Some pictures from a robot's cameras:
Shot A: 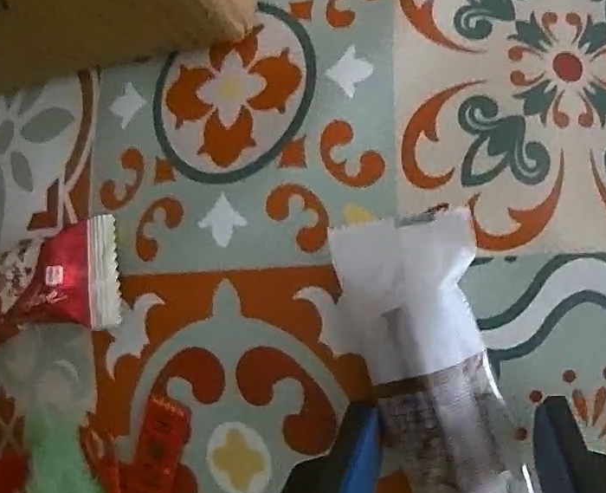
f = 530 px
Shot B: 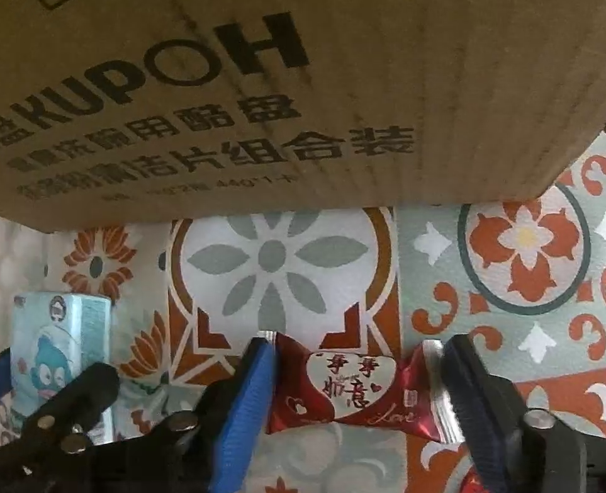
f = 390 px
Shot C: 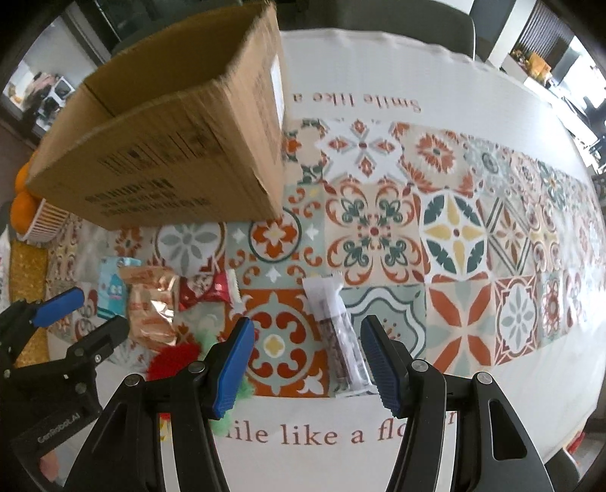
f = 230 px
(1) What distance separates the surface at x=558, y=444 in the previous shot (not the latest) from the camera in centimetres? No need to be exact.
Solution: 6 cm.
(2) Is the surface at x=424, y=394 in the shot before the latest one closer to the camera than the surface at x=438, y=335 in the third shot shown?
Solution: Yes.
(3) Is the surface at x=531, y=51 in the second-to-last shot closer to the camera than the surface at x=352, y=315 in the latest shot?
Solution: Yes.
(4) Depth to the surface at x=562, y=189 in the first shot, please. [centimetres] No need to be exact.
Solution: 12 cm.
